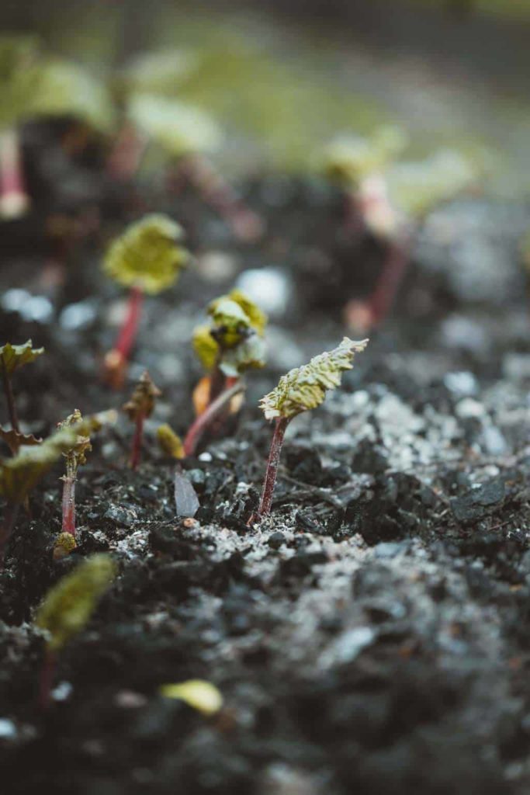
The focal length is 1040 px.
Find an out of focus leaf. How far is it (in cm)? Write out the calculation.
Location: (74, 599)
Opposite edges: (47, 646), (107, 555)
Apparent size = √((107 − 47)² + (646 − 555)²) = 109 px
Real size ≈ 3.3 cm
Distance = focal length × real size / apparent size = 1040 × 3.3 / 109 = 31.5 cm
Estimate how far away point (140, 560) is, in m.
0.38
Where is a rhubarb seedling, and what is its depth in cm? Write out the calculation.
Location: (389, 205)
Opposite edges: (373, 326), (399, 129)
Apparent size = √((399 − 373)² + (326 − 129)²) = 199 px
Real size ≈ 12.1 cm
Distance = focal length × real size / apparent size = 1040 × 12.1 / 199 = 63.2 cm
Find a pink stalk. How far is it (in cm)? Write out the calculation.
Location: (125, 340)
Opposite edges: (111, 386), (140, 287)
Apparent size = √((140 − 111)² + (386 − 287)²) = 103 px
Real size ≈ 5.1 cm
Distance = focal length × real size / apparent size = 1040 × 5.1 / 103 = 51.5 cm
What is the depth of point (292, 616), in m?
0.36
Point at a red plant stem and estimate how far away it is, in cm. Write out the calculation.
Location: (272, 466)
Opposite edges: (262, 515), (282, 417)
Apparent size = √((282 − 262)² + (515 − 417)²) = 100 px
Real size ≈ 3.8 cm
Distance = focal length × real size / apparent size = 1040 × 3.8 / 100 = 39.5 cm
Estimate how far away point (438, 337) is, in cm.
61.2
